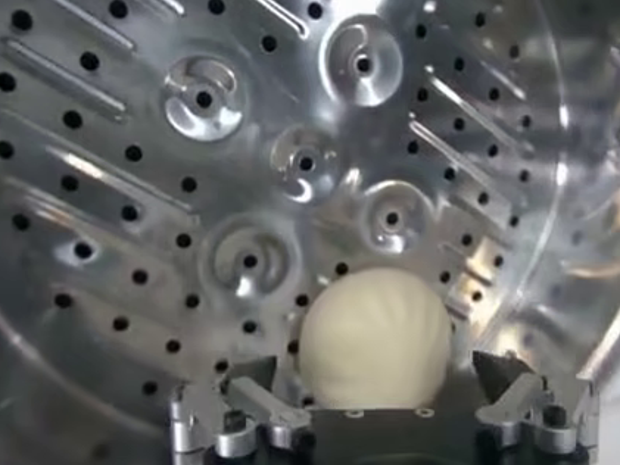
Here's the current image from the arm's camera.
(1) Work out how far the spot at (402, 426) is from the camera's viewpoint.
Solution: 151 mm
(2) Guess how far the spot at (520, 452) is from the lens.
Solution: 139 mm
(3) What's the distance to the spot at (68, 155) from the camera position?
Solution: 204 mm
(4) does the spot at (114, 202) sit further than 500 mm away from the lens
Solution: No
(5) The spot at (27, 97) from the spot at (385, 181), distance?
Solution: 152 mm
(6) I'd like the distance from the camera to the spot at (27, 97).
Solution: 196 mm
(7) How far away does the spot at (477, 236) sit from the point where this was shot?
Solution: 256 mm
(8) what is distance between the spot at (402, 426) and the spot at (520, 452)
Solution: 37 mm
